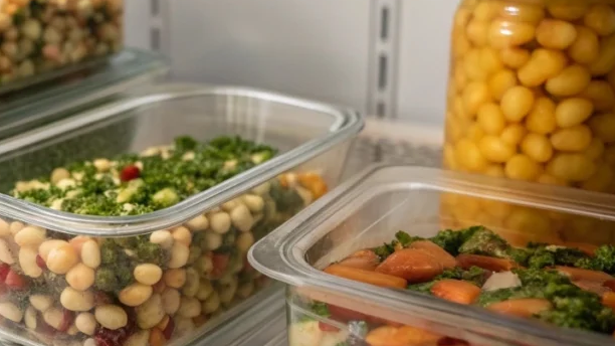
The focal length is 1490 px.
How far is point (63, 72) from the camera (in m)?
0.68
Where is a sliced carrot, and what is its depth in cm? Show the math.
Position in the image: (367, 277)
Edge pixels: (327, 269), (407, 285)
Size in pixels = √((407 - 327)² + (285 - 269)²) = 82 px
Real size ≈ 2.8 cm
Depth = focal length · real size / size in pixels = 1490 · 2.8 / 82 = 50.9 cm
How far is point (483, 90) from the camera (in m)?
0.57
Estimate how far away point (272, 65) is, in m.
0.74
